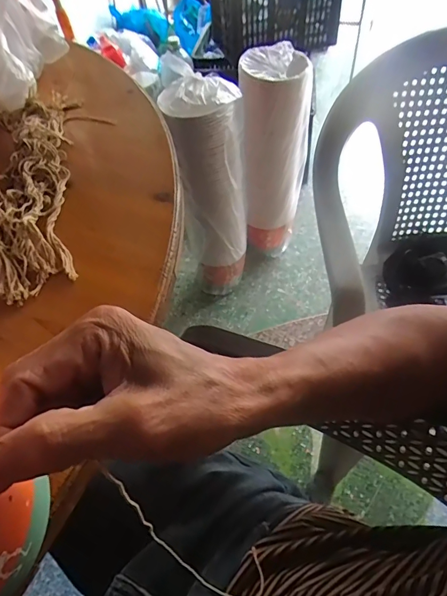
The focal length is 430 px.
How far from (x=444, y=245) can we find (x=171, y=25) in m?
1.85

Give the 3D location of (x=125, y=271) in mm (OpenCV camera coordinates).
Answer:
(-94, -26, 406)

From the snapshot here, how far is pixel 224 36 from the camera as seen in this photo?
1511mm

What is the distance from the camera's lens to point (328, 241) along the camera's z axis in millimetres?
607

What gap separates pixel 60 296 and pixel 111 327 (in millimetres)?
218

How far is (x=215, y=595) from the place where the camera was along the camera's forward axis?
0.35 m

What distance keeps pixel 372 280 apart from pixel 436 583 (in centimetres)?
63.3

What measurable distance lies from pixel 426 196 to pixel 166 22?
1.83m

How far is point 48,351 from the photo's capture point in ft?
0.62

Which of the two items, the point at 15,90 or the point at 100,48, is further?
the point at 100,48

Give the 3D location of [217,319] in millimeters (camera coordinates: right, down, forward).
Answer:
(-19, 65, 1305)

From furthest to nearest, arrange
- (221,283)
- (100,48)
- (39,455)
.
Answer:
(100,48)
(221,283)
(39,455)

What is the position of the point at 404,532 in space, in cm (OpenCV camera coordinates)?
(15.7, 20.3, 36.9)

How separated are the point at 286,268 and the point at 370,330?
3.649 feet

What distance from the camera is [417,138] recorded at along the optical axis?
2.489 ft

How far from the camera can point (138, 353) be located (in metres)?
0.19

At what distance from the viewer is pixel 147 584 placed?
0.39 m

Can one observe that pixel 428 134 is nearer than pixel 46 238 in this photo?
No

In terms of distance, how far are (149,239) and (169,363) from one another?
260mm

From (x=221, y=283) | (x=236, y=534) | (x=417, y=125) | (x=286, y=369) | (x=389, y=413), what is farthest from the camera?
(x=221, y=283)

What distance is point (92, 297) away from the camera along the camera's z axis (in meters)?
0.39

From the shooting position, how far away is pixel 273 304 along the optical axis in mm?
1312

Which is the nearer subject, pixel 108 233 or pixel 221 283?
pixel 108 233
